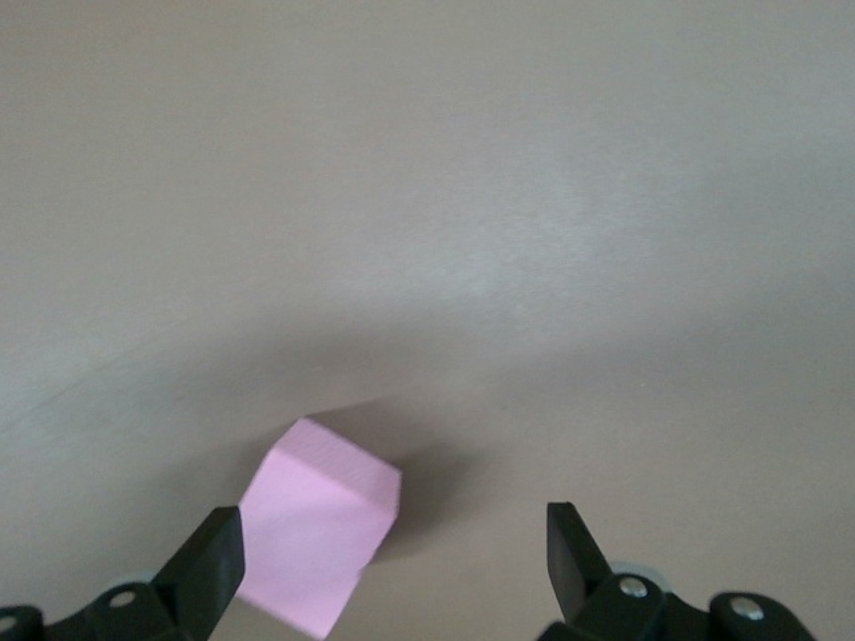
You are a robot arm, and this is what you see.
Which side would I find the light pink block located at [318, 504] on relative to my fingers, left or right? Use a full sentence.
Relative to the gripper, the light pink block located at [318, 504] is on the left.
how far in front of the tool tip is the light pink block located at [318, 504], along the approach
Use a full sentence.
The forward offset of the light pink block located at [318, 504] from the gripper's fingertips along the gripper's pointing direction is 51 mm.
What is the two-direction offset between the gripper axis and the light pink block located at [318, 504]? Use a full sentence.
Move the gripper 36 mm to the left and 23 mm down.
